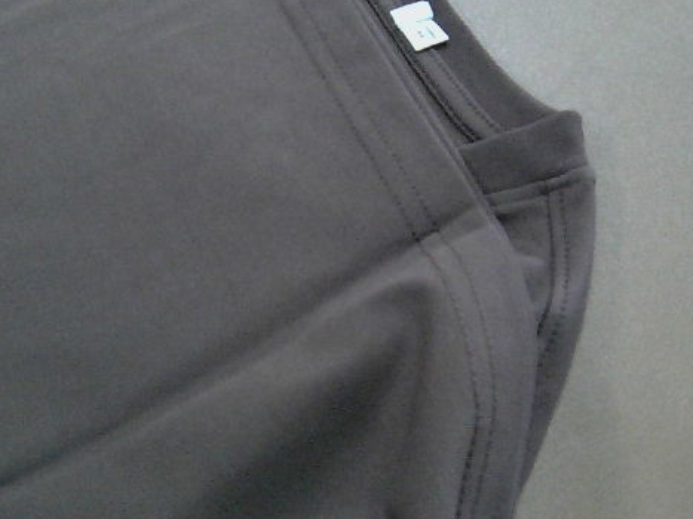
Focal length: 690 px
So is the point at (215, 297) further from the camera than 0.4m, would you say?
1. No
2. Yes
1
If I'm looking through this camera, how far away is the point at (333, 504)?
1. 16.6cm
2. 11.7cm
1
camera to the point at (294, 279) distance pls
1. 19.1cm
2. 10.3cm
1
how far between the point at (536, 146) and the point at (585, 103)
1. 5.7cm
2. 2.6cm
2
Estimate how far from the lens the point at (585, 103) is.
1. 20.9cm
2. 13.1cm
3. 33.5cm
1
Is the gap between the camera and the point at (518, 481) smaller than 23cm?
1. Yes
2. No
1
